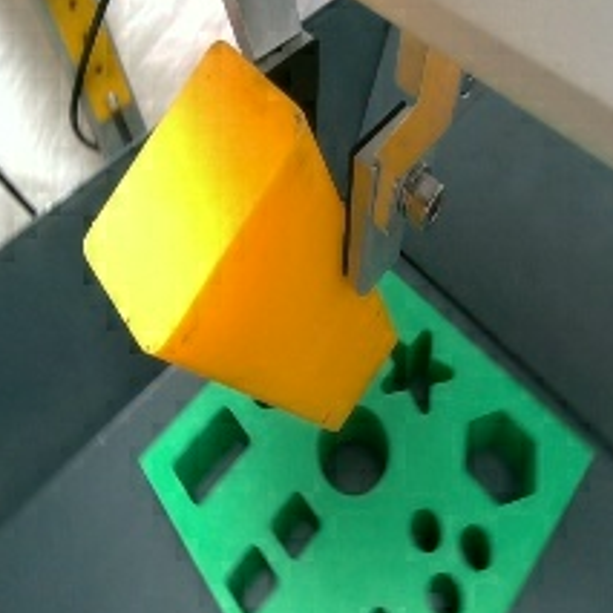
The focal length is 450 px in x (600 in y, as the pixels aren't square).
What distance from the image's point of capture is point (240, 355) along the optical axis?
144 mm

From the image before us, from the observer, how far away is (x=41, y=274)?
1.108 feet

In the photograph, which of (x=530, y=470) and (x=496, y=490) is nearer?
(x=530, y=470)

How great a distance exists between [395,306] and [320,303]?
21.7 cm

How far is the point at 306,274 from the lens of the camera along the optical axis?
0.148 meters

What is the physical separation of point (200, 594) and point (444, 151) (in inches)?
13.95

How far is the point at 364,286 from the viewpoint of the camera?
0.156m

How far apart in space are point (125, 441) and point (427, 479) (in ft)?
0.857

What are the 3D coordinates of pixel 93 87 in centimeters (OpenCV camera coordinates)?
(-17.2, -13.2, 36.0)

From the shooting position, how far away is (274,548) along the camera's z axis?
0.299 metres

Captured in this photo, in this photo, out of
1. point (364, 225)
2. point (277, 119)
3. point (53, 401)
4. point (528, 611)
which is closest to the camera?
point (277, 119)

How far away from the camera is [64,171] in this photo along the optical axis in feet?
1.372

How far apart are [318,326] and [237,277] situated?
0.060m

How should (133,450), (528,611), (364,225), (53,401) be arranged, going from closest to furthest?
(364,225) < (528,611) < (53,401) < (133,450)

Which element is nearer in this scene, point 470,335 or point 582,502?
point 582,502

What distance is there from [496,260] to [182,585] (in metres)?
0.330

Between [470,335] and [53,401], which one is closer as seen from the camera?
[53,401]

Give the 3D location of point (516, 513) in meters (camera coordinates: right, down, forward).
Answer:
(0.138, 0.102, 0.292)

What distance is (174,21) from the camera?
440 mm

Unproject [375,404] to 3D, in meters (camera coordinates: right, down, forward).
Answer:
(0.052, 0.055, 0.337)

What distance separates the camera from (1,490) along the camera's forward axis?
36.5 centimetres

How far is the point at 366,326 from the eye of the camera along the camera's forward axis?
217mm

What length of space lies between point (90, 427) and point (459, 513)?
310mm
